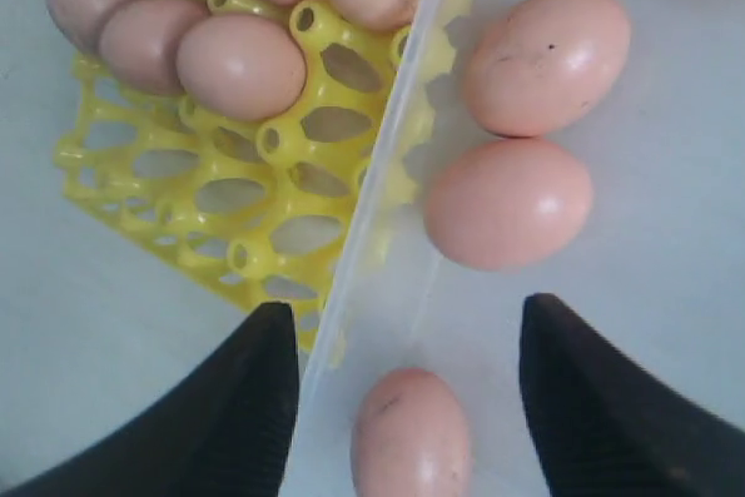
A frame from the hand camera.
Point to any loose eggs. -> (x=507, y=203)
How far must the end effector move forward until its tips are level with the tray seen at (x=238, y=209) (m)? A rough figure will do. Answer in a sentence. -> In the gripper's forward direction, the gap from the tips to the tray seen at (x=238, y=209) measures 0.16m.
